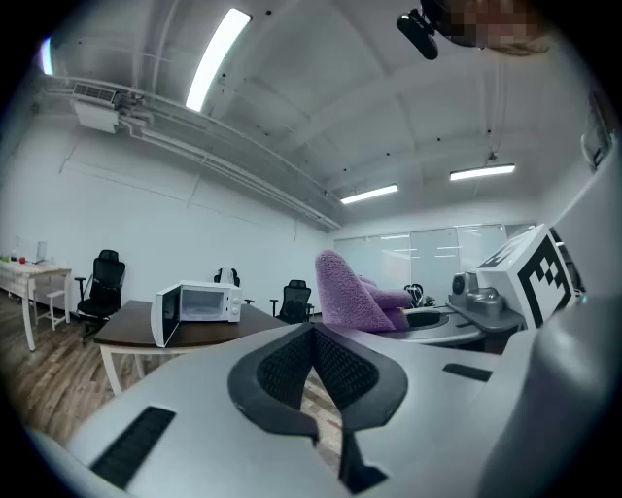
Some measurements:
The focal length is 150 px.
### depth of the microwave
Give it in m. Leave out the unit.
0.98

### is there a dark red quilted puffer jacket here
no

